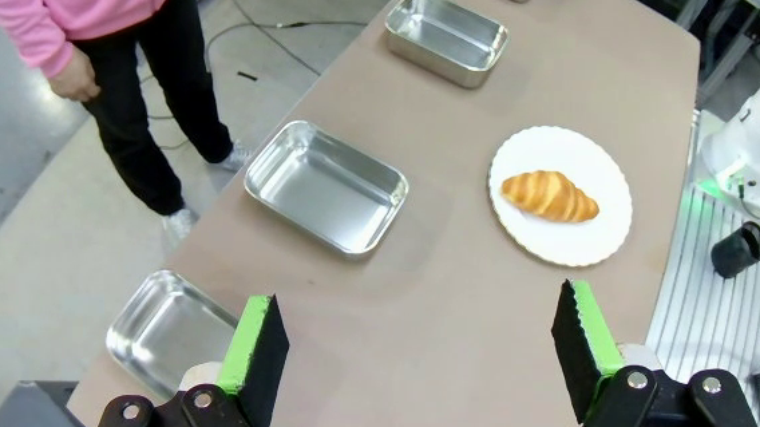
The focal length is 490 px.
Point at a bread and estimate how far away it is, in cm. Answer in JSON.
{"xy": [549, 194], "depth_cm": 62.3}
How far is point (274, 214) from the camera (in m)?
0.617
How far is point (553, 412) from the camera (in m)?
0.519
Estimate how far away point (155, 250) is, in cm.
149.2
